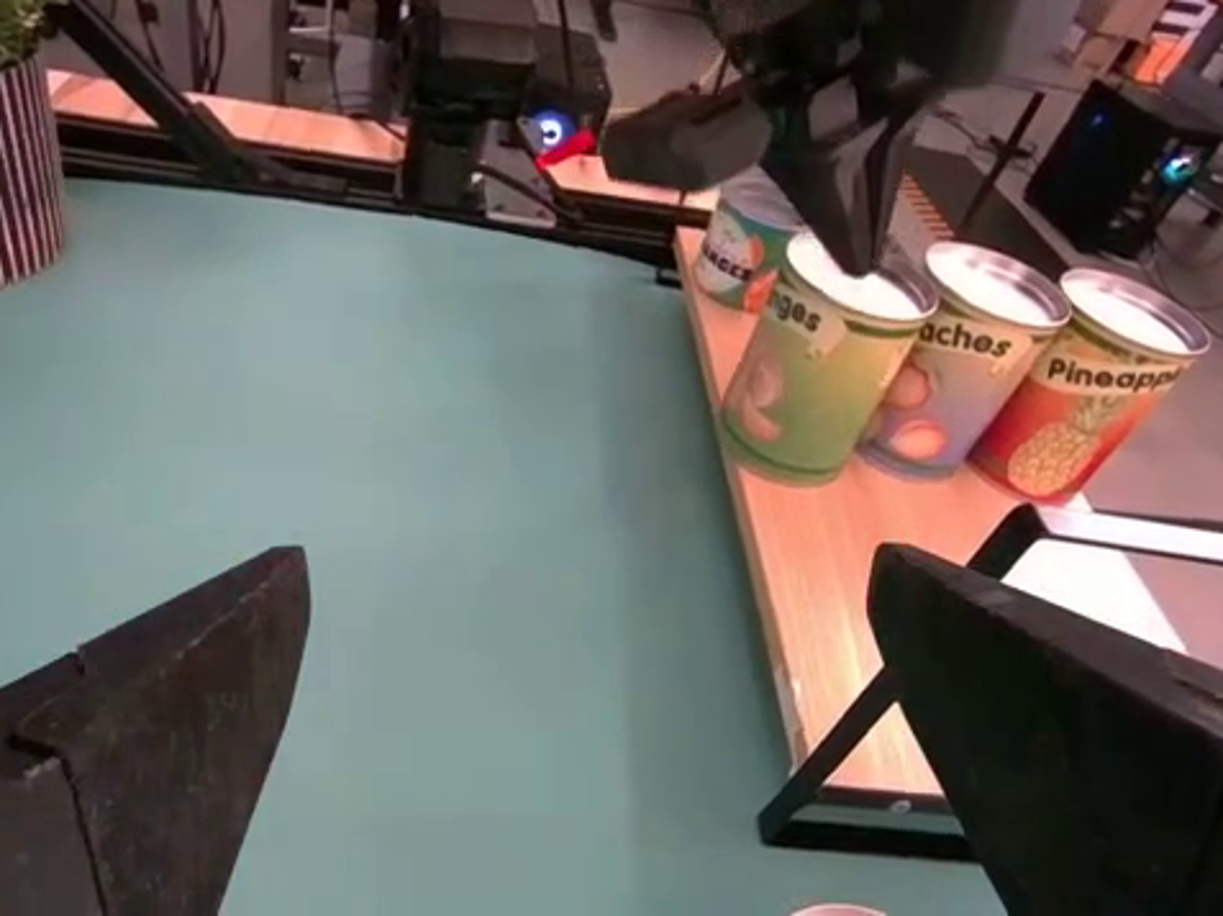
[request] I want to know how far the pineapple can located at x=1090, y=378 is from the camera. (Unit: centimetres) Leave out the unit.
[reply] 38.2
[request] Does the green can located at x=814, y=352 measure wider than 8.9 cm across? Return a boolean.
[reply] false
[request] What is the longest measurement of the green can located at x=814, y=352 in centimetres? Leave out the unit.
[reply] 10.0
